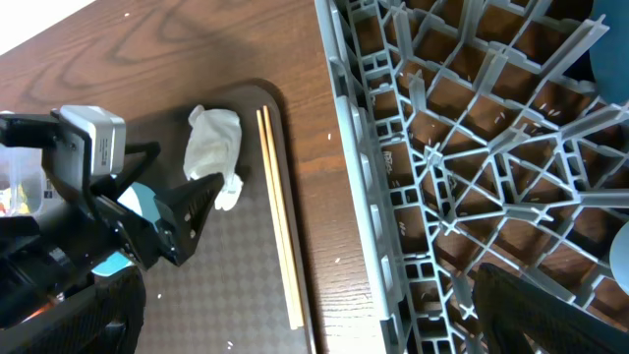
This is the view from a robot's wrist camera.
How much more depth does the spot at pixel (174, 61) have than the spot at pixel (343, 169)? About 0.090 m.
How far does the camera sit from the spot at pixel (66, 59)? About 0.500 m.
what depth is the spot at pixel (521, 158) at About 0.266 m.
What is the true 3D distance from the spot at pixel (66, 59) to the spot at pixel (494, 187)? About 0.622 m.
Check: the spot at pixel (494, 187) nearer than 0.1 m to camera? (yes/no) No.
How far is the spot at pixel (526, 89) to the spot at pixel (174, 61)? About 0.404 m.
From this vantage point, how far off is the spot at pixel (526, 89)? About 0.271 m.
